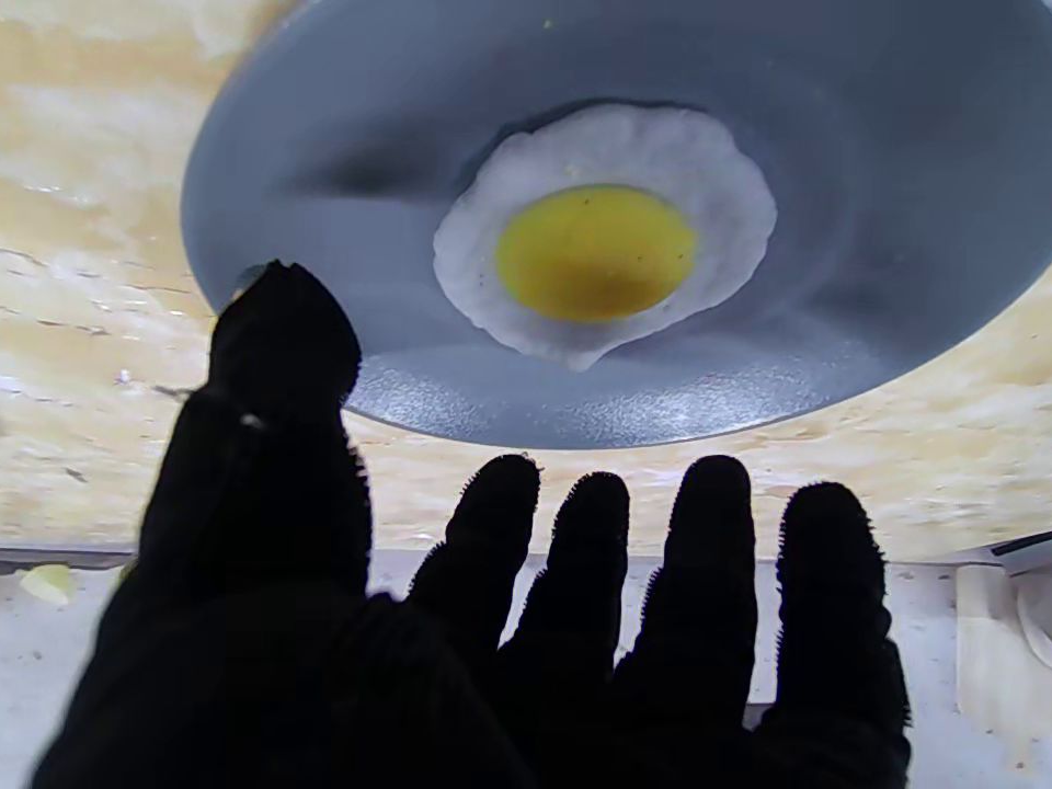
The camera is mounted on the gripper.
Prompt: The egg less wide than 46 mm?
(a) No
(b) Yes
Response: a

Prompt: Which one is more distant from the lens: the round grey plate or the egg?
(a) the round grey plate
(b) the egg
Response: b

